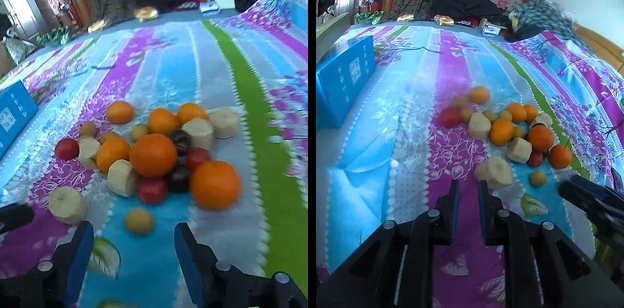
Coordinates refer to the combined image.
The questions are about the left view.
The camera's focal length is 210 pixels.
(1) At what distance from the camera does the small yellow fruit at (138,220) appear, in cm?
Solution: roughly 16.2 cm
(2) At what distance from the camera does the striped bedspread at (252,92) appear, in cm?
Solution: roughly 24.1 cm
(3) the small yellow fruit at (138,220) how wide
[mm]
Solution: roughly 25 mm
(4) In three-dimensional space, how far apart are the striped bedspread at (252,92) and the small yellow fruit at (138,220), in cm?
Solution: roughly 23.7 cm
